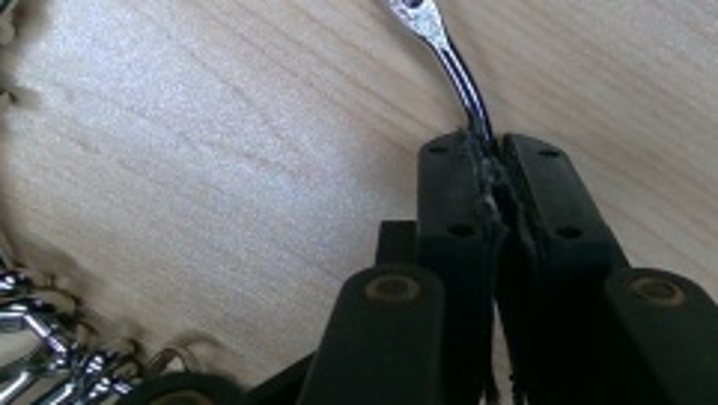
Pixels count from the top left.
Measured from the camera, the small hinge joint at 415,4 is 0.098m away.
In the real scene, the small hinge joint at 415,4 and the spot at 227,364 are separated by 0.072m, point to point.
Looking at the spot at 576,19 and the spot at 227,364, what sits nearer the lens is the spot at 576,19.
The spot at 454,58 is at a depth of 0.099m.
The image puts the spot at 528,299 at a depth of 0.076m.
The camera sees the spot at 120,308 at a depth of 0.121m.
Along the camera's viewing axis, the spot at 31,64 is 0.109m out.
